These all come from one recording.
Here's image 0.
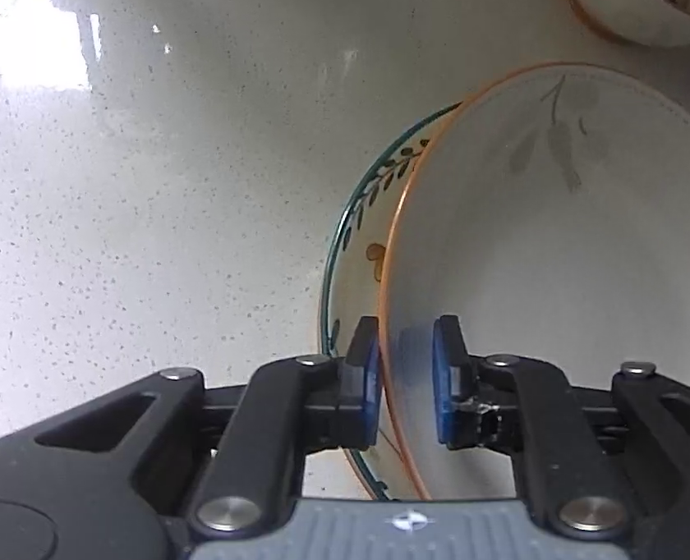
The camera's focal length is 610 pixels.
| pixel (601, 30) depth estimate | 0.299 m |
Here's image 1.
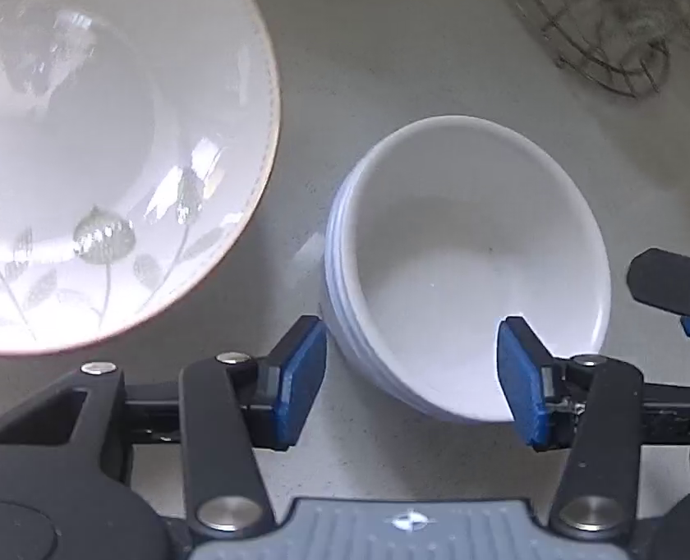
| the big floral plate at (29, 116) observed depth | 0.211 m |
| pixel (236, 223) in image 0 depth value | 0.232 m |
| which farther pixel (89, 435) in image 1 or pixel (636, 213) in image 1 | pixel (636, 213) in image 1 |
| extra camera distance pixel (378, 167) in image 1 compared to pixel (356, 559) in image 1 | 0.168 m |
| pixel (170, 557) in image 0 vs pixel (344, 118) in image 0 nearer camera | pixel (170, 557) in image 0 |
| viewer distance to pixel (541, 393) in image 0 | 0.093 m |
